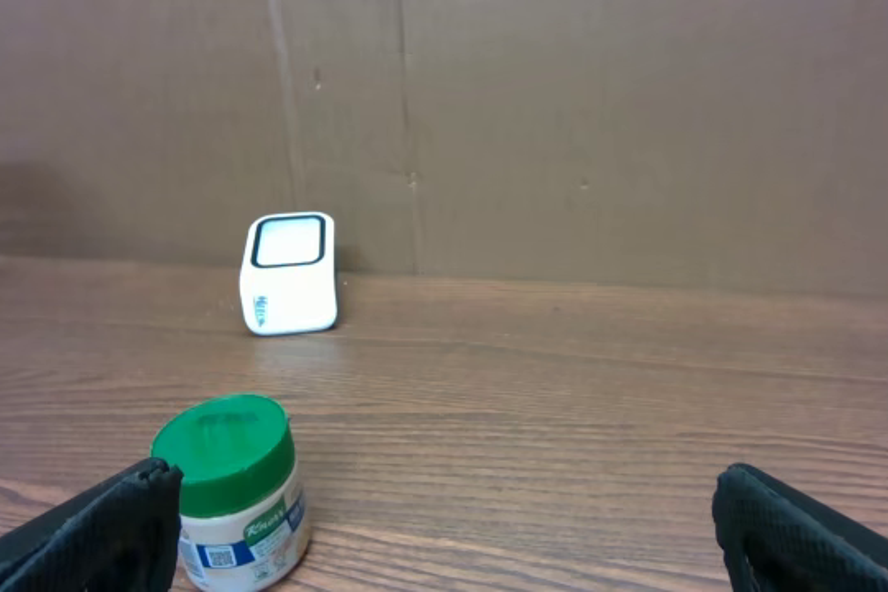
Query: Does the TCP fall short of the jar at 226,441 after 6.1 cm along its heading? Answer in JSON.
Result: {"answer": true}
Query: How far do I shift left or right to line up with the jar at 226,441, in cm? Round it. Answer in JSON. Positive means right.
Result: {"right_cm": -12}
